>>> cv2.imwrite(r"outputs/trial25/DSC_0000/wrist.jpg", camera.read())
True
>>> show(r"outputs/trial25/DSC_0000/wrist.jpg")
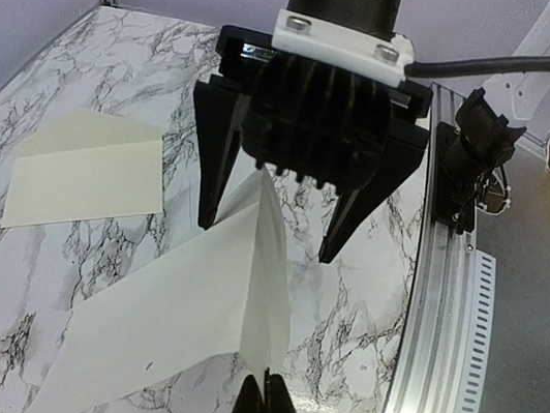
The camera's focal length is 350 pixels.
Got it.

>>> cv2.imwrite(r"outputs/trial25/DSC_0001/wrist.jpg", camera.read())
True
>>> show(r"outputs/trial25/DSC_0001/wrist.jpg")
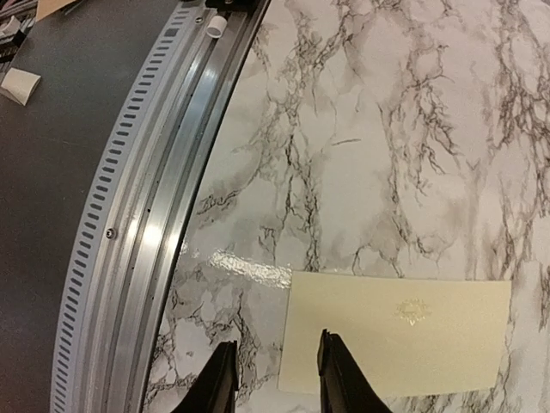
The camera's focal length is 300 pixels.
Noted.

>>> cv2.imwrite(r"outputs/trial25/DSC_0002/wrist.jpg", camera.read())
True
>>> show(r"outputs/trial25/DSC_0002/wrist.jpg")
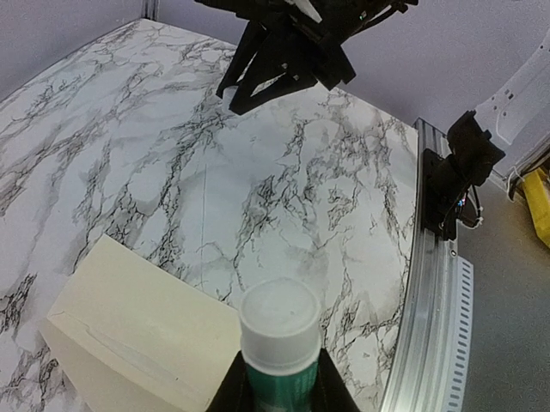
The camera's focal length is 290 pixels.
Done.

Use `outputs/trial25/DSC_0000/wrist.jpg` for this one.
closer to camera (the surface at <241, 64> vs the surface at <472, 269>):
the surface at <241, 64>
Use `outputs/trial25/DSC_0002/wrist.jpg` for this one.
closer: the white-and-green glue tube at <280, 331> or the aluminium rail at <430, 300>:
the white-and-green glue tube
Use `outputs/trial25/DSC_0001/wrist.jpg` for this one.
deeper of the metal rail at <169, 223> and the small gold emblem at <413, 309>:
the metal rail
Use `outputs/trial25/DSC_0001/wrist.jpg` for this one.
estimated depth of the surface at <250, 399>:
22.5 centimeters
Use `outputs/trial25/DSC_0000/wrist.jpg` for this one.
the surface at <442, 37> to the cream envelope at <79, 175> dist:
61.9 centimeters
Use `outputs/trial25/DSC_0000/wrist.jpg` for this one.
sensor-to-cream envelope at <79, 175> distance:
39.6 centimeters
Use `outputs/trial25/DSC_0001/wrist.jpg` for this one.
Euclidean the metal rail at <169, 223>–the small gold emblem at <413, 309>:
23.4 centimeters
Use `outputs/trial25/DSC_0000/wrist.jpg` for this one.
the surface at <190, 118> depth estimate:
46.5 centimeters
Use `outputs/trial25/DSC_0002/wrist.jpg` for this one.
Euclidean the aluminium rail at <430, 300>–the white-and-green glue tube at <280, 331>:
35.1 centimeters
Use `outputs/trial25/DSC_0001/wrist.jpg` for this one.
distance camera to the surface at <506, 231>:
22.8 centimeters
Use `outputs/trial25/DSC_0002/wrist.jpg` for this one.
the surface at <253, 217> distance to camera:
33.0 centimeters
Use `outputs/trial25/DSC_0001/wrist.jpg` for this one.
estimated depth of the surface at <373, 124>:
26.5 centimeters
